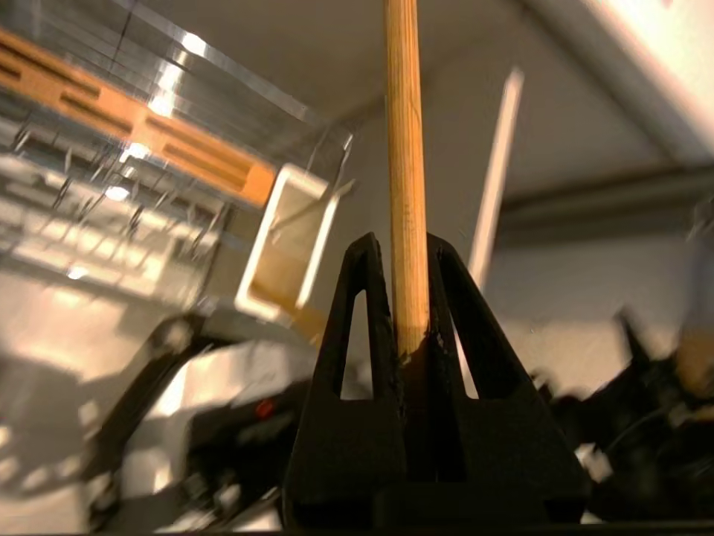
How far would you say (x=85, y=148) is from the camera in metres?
0.482

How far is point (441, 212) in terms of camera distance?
465 mm

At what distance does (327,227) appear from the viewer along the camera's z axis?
57.3cm

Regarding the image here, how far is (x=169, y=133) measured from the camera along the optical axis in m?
0.488
